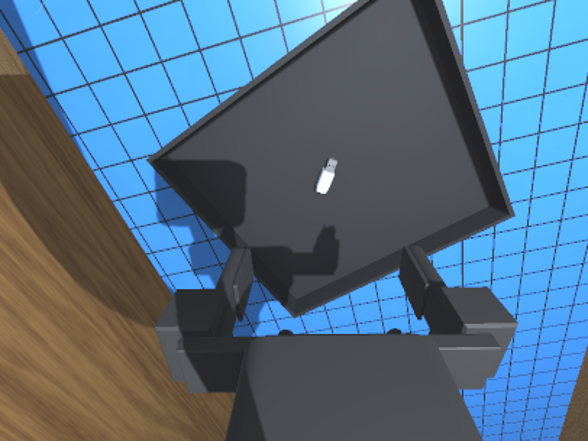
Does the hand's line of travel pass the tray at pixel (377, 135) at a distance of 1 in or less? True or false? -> false
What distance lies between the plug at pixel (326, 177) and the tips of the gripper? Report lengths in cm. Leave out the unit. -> 13.7
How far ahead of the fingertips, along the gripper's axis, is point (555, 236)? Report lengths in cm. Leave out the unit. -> 15.0
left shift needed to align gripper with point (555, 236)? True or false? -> false
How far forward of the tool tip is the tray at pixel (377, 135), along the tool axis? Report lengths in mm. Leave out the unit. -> 147
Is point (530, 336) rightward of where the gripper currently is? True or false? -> true
